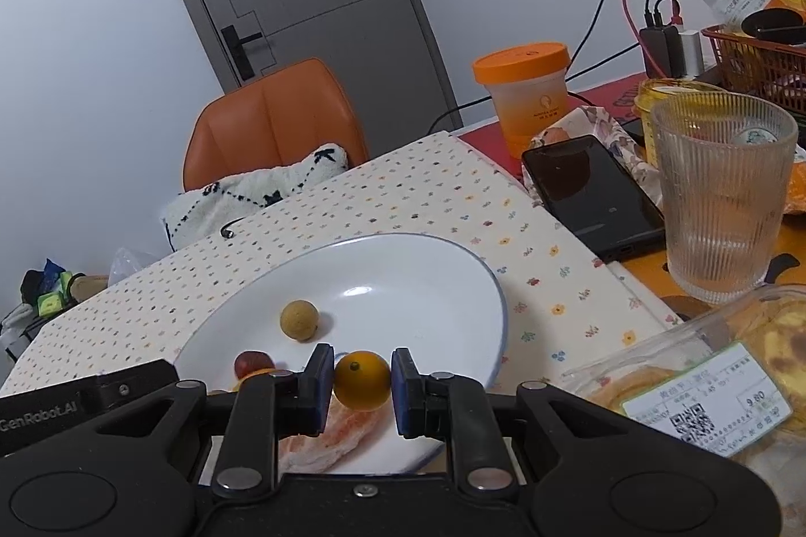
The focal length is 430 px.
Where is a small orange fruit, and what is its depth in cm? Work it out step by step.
Position in the image: (362, 380)
Opposite edges: (361, 350), (361, 411)
Apparent size = 411 - 350 = 61 px
Actual size ≈ 1.9 cm
Distance = focal length · actual size / apparent size = 430 · 1.9 / 61 = 13.4 cm
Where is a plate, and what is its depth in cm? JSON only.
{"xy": [411, 242], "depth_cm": 28.0}
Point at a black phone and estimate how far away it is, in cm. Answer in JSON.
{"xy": [588, 196], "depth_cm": 28.7}
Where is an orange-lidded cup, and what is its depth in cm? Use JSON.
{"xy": [525, 93], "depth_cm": 37.3}
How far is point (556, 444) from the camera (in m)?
0.063
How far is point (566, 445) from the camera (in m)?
0.062
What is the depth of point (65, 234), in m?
1.657
